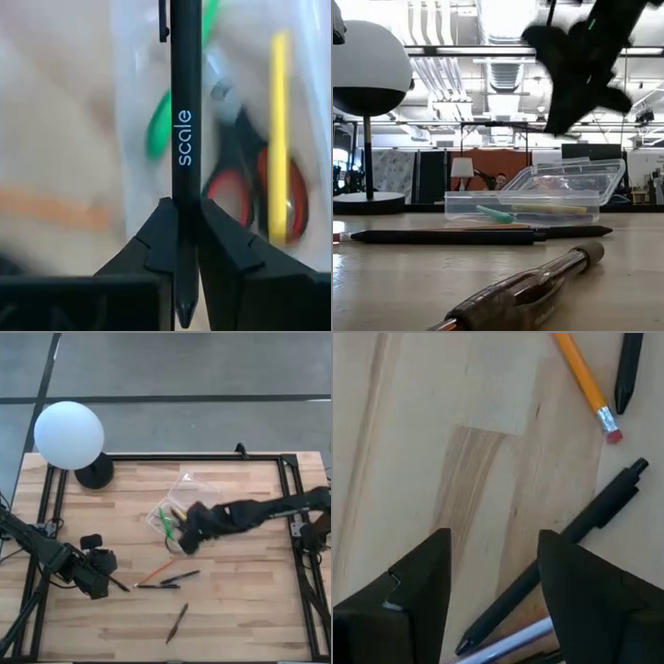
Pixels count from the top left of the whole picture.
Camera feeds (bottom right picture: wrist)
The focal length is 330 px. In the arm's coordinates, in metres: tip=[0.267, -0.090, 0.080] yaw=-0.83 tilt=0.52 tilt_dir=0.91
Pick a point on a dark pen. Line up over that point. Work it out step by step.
Dark pen: pixel (578, 528)
Spot straight below the gripper: (497, 542)
Error right in the image: about 0.045 m
Error up in the image: about 0.008 m
Image right, in the arm's axes = (cos(yaw), sin(yaw)) = (cos(-0.83), sin(-0.83)) = (0.675, -0.738)
Image up, in the arm's axes = (-sin(yaw), cos(yaw)) = (0.738, 0.675)
Move = error right * image right + error up * image up = 0.045 * (0.675, -0.738) + 0.008 * (0.738, 0.675) = (0.036, -0.028) m
Target = tip + move = (0.267, -0.090) + (0.036, -0.028) = (0.303, -0.118) m
Distance to move = sqrt(0.036^2 + (-0.028)^2) = 0.046 m
Lined up before moving (within 0.02 m)? 0.046 >= 0.02, so no
